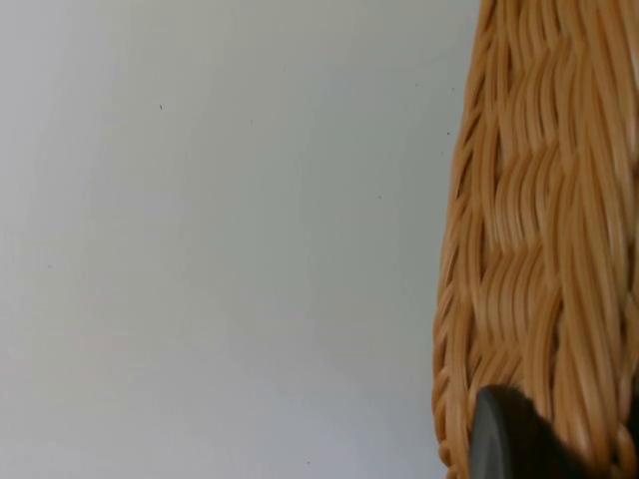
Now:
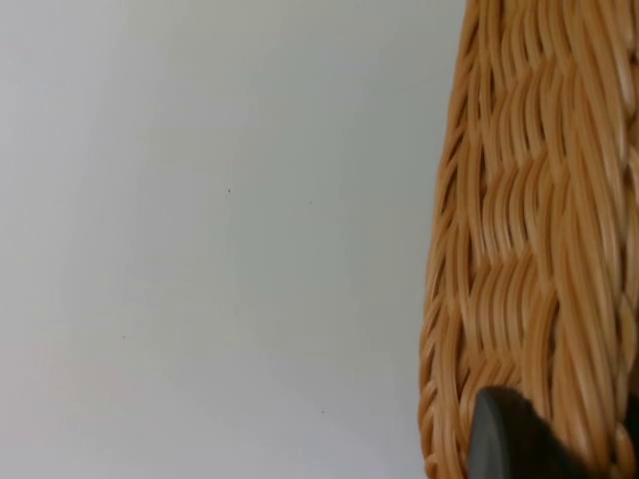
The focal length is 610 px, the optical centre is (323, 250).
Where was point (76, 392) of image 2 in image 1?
[3, 326]
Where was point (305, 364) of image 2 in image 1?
[251, 293]
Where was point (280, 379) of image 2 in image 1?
[225, 308]
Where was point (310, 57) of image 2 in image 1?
out of view
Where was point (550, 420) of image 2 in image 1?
on the gripper
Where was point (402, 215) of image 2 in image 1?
[352, 135]
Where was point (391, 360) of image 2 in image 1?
[342, 287]
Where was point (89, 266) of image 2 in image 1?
[9, 191]
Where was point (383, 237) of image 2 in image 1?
[332, 159]
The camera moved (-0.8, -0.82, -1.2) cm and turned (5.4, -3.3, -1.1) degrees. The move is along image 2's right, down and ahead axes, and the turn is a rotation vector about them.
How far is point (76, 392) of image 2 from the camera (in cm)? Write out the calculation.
In image 1: (3, 326)
Lens distortion: small
With the camera's turn undone = (3, 326) rotated by (-5.4, 3.3, 1.1) degrees = (40, 376)
Disparity in x = 40 - 76 = -36 px
Pixels from centre = 40 - 323 = -283 px
Depth = (focal length * move right - pixels from centre * move ahead) / disparity = (610 * (-0.8) - (-283) * (-1.2)) / (-36) = (-488 - 339.6) / (-36) = -827.6 / (-36) = 23.0 cm
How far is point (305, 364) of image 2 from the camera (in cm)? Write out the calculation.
In image 1: (251, 293)
Lens distortion: small
With the camera's turn undone = (251, 293) rotated by (-5.4, 3.3, 1.1) degrees = (284, 350)
Disparity in x = 284 - 305 = -21 px
Pixels from centre = 284 - 323 = -39 px
Depth = (focal length * move right - pixels from centre * move ahead) / disparity = (610 * (-0.8) - (-39) * (-1.2)) / (-21) = (-488 - 46.8) / (-21) = -534.8 / (-21) = 25.5 cm
